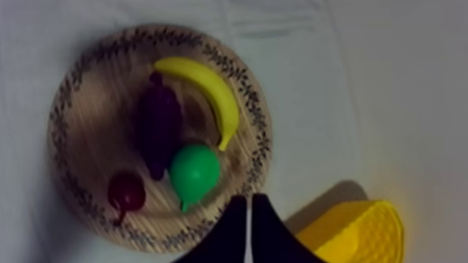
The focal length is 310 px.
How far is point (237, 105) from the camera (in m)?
0.42
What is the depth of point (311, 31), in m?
0.50
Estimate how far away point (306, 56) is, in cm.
49.6
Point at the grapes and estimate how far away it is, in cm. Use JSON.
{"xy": [159, 125], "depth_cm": 32.9}
